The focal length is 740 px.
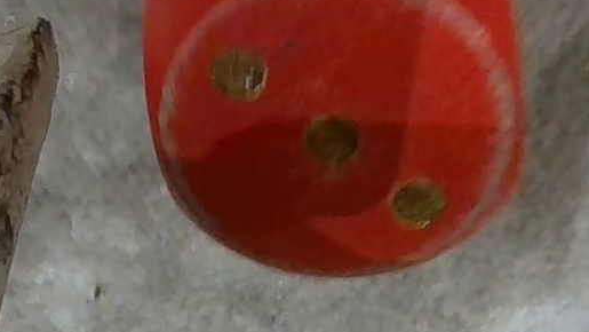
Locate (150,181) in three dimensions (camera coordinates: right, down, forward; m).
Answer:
(-0.031, 0.003, 0.157)

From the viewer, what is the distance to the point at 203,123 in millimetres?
90

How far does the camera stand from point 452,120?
0.087 m

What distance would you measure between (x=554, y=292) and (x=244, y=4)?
0.368ft

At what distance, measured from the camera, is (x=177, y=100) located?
0.089 meters

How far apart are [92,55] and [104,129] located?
0.054 feet

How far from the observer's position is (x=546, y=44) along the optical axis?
0.136 metres

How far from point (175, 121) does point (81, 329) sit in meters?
0.105

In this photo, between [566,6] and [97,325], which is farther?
[97,325]

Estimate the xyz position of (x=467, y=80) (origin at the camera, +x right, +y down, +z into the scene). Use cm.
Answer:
(2.0, -1.0, 8.4)

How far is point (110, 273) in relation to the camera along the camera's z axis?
0.557 feet

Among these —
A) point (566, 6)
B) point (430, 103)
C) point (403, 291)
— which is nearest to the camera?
point (430, 103)

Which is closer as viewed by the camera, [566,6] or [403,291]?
[566,6]

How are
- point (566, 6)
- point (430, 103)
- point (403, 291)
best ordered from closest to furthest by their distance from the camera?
point (430, 103) → point (566, 6) → point (403, 291)

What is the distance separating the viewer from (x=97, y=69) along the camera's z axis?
145mm

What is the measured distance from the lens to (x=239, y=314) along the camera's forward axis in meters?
0.173

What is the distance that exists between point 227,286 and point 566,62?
8.7 centimetres

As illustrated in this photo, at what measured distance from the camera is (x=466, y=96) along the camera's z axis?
0.085 m

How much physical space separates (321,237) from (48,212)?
0.285 feet

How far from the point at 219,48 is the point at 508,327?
113 mm

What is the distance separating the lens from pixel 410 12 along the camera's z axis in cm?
8.0

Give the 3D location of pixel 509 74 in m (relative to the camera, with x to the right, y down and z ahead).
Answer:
(0.025, -0.011, 0.086)
